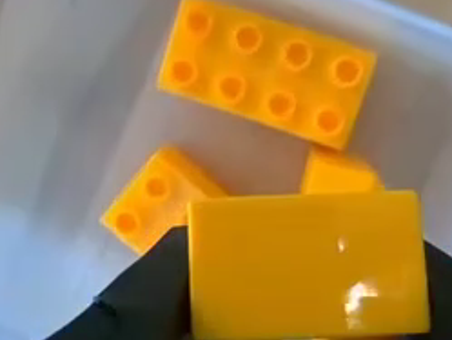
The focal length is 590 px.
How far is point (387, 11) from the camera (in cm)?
19.9
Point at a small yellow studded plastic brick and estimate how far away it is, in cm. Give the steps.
Location: (307, 262)
Endpoints: (191, 287), (425, 277)
Span in pixels = √((425 - 191)² + (287 - 277)²) = 234 px
Actual span ≈ 3.1 cm
Depth = focal length · actual span / span in pixels = 590 · 3.1 / 234 = 7.8 cm
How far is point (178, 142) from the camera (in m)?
0.21
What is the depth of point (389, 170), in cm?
20.7
